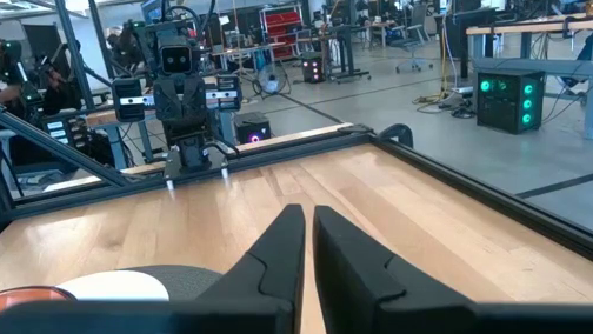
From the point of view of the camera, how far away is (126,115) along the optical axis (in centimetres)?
55.1

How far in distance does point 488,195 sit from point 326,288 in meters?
0.49

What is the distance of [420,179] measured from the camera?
24.39 inches

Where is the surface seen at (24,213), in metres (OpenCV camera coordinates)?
(-0.512, 0.087, 0.683)

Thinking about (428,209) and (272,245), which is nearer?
(272,245)

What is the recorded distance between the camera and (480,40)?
10.706 feet

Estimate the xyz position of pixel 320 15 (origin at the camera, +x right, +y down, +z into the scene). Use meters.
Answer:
(0.296, -1.908, 4.807)

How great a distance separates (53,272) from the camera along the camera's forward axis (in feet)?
1.65

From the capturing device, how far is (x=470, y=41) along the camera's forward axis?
342.7 centimetres

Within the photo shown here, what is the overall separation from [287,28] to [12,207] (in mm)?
4403

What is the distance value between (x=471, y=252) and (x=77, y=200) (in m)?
0.67

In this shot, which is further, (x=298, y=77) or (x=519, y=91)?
(x=298, y=77)

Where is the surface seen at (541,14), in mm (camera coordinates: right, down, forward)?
(1814, -1131, 2907)

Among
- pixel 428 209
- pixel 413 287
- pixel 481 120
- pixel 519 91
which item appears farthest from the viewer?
pixel 481 120

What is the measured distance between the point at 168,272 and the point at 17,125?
0.46m

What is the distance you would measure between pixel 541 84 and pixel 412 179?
2760mm

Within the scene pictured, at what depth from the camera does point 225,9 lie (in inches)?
175.13

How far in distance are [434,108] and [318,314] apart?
11.655 ft

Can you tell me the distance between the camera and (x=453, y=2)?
3.61m

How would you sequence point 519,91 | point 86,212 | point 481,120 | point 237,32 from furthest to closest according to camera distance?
point 237,32 → point 481,120 → point 519,91 → point 86,212

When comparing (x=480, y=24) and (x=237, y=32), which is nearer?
(x=480, y=24)

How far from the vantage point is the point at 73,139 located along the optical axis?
1856mm

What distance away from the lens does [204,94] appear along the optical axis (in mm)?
579
